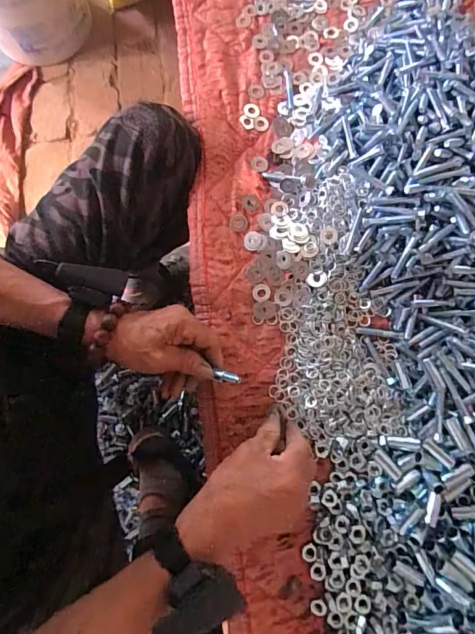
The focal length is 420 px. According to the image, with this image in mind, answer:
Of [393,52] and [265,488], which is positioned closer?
[265,488]

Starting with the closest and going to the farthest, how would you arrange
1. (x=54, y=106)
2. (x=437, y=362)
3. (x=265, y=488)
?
1. (x=265, y=488)
2. (x=437, y=362)
3. (x=54, y=106)

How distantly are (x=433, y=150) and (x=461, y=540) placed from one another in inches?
16.16

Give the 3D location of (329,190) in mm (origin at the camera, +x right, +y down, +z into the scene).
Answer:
(113, -158, 490)

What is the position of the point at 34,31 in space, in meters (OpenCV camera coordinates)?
(-0.444, -0.627, 0.821)

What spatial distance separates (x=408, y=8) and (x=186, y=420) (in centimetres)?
81.0

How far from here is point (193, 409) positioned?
0.898 meters

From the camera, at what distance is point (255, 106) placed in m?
0.511

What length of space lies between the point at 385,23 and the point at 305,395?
0.501 meters

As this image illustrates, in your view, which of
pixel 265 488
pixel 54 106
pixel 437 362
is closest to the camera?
pixel 265 488

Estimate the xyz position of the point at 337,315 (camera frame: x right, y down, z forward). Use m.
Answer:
(0.118, -0.008, 0.497)

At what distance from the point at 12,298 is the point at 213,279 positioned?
212 millimetres

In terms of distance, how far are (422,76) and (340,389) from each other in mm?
382

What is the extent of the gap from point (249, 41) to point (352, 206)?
0.901 feet

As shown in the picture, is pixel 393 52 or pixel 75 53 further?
pixel 75 53

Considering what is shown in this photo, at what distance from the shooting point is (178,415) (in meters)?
0.894

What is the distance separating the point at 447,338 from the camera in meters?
0.475

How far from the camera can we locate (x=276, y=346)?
50.4cm

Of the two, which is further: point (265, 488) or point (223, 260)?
point (223, 260)

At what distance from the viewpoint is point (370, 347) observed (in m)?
0.502

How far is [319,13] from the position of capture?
0.521 meters

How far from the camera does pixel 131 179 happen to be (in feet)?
1.497

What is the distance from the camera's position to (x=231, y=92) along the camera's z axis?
50.9cm
